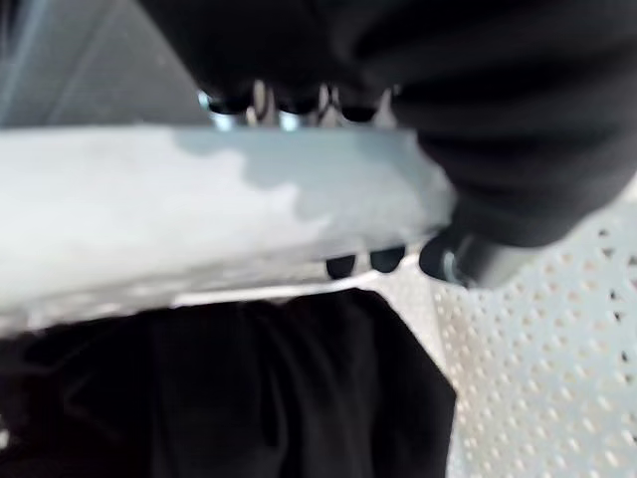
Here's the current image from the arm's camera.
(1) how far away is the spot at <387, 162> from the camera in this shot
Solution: About 7.4 cm.
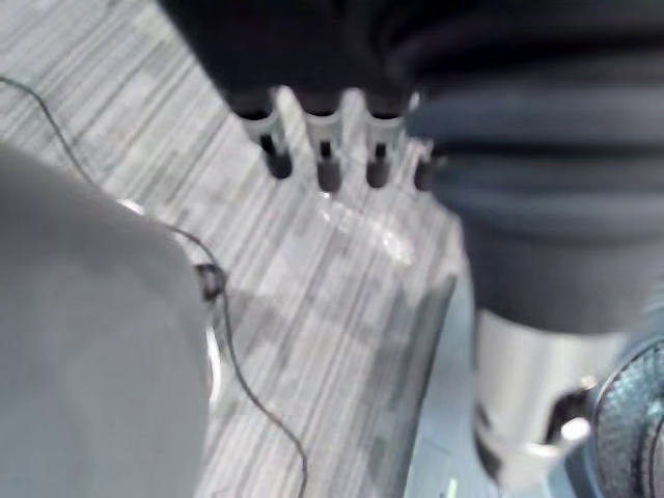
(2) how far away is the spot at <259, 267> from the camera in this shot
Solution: About 60.6 cm.
